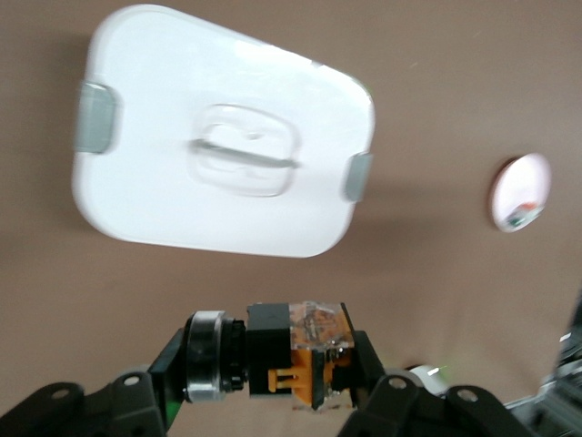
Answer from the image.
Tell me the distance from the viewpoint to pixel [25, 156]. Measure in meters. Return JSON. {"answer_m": 0.442}
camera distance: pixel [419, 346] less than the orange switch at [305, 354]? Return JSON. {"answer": false}
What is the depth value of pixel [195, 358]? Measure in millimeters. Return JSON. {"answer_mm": 129}
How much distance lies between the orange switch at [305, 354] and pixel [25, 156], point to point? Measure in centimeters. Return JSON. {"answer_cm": 48.4}
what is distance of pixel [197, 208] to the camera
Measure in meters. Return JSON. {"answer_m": 0.394}
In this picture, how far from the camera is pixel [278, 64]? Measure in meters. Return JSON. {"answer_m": 0.388}
